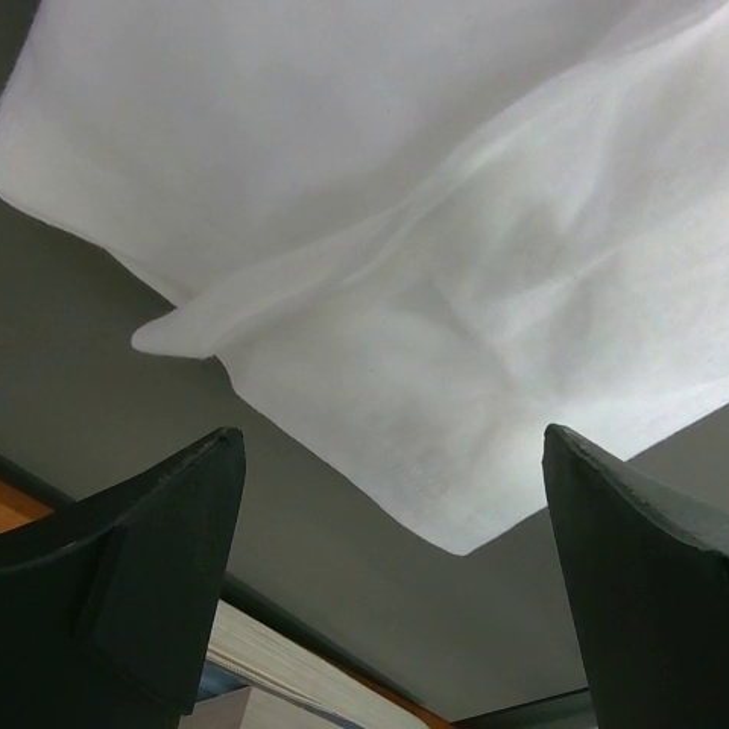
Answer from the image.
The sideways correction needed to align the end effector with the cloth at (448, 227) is 0.5 in right.
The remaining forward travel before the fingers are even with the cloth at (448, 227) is 1.5 in.
